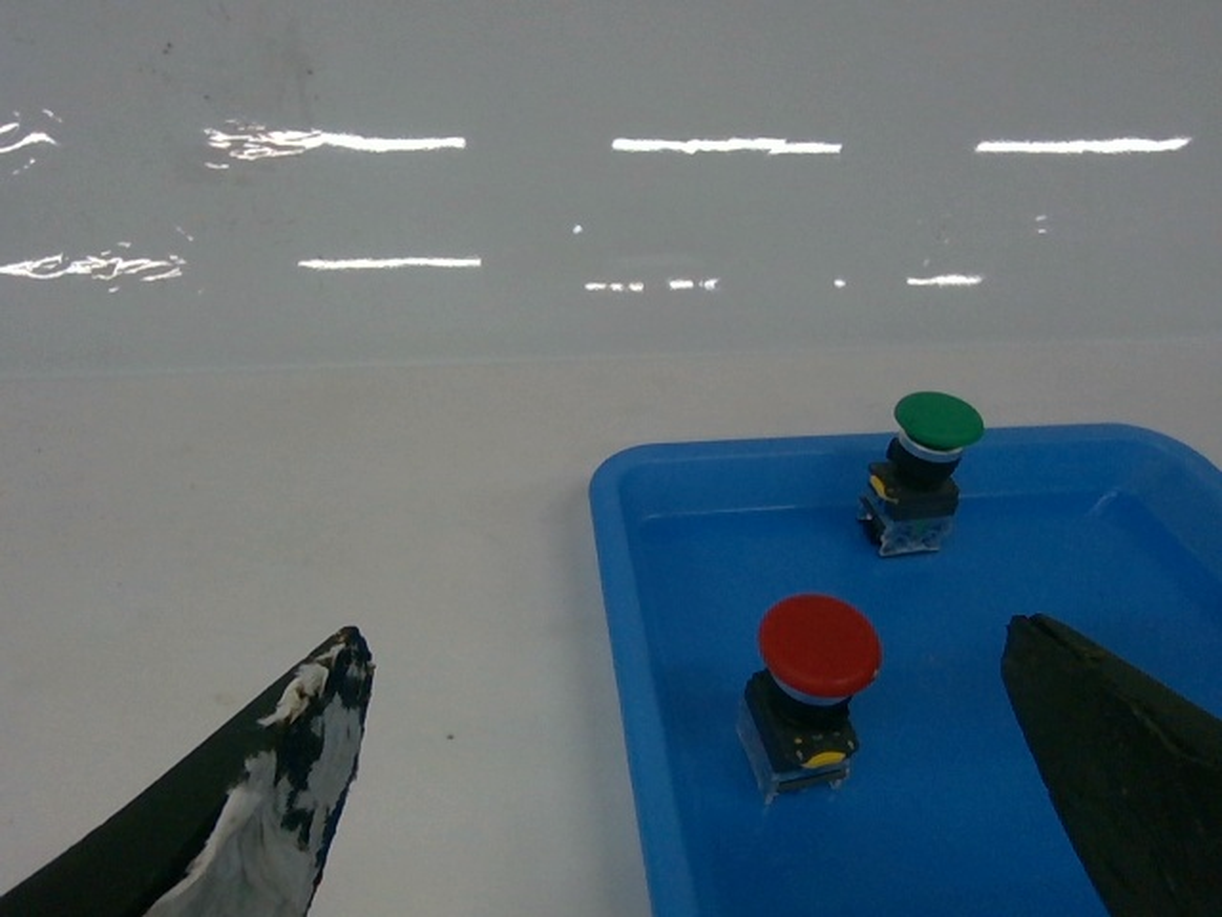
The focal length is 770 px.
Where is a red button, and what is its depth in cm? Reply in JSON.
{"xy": [820, 652], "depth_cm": 23.7}
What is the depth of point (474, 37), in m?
0.45
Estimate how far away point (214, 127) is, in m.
0.45
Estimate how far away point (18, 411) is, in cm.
43.9
